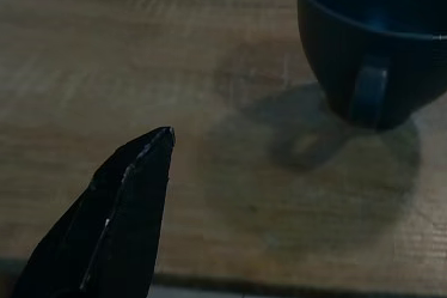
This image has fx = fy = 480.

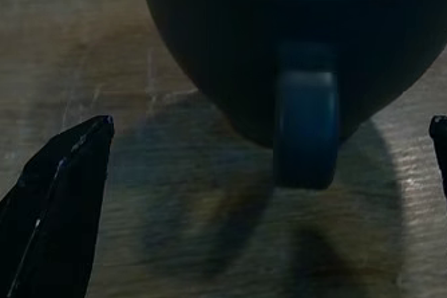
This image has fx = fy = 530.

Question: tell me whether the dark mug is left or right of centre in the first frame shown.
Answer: Right.

